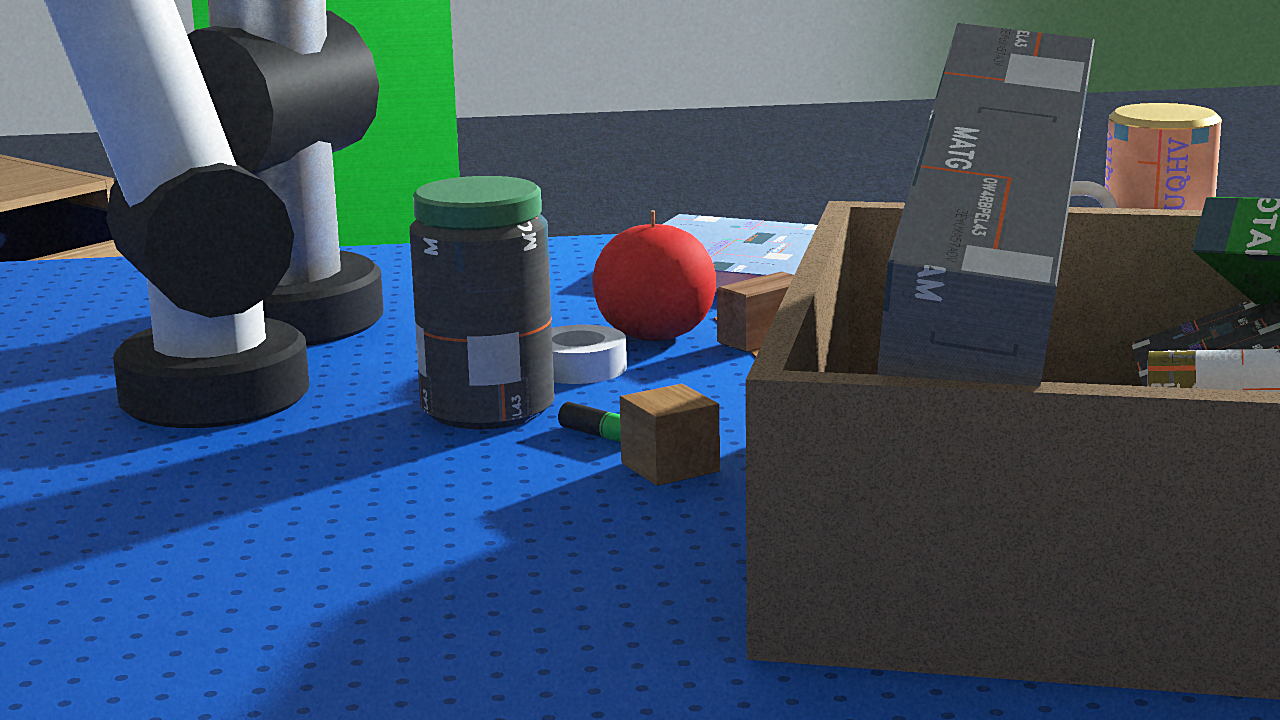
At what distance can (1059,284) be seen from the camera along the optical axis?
3.186ft

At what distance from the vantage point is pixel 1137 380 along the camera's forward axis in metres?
0.979

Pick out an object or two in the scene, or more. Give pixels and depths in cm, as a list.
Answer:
- battery (590, 420): 100.1 cm
- jar (482, 301): 99.2 cm

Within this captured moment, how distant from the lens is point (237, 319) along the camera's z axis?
1043 mm

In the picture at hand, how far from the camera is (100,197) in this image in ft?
6.882

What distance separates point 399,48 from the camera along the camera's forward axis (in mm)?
3811

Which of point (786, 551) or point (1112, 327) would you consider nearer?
point (786, 551)

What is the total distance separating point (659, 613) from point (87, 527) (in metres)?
0.297

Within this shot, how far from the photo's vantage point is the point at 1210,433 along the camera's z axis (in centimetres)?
68.6

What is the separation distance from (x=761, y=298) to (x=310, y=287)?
0.285m

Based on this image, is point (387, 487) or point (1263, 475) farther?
point (387, 487)

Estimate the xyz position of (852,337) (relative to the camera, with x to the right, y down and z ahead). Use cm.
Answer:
(11.5, -1.2, 100.3)

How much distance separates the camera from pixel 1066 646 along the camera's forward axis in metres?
0.724

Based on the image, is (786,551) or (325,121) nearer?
(786,551)

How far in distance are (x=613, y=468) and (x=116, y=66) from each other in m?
0.336

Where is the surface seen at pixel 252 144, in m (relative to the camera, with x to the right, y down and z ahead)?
(-0.235, -0.131, 1.129)

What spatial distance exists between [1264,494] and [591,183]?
12.937ft

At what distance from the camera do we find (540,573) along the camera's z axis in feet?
2.756
